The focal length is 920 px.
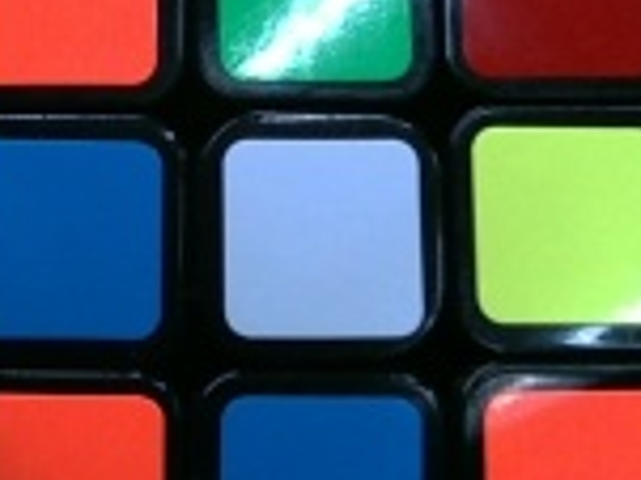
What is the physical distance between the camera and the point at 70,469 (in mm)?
75

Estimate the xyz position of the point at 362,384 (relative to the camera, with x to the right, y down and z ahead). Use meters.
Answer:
(0.003, 0.012, 0.078)

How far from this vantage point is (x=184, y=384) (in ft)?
0.253

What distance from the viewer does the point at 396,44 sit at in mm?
78

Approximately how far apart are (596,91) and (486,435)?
0.097 feet

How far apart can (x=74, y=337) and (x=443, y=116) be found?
3.6 cm

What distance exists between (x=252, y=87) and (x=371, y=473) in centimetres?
3.3

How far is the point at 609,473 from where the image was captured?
8.0cm

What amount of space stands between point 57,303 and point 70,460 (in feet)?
0.042

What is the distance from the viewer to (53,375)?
75mm

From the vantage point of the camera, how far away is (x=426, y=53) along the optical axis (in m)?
0.078

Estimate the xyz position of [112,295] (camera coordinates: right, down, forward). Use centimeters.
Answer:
(-1.7, 0.5, 7.5)

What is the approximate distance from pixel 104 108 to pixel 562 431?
0.149ft

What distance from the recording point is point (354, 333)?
7.8cm

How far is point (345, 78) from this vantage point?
77 mm

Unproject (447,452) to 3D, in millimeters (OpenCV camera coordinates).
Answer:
(10, 17, 79)

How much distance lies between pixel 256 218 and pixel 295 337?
0.010 metres

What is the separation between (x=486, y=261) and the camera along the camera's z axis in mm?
79
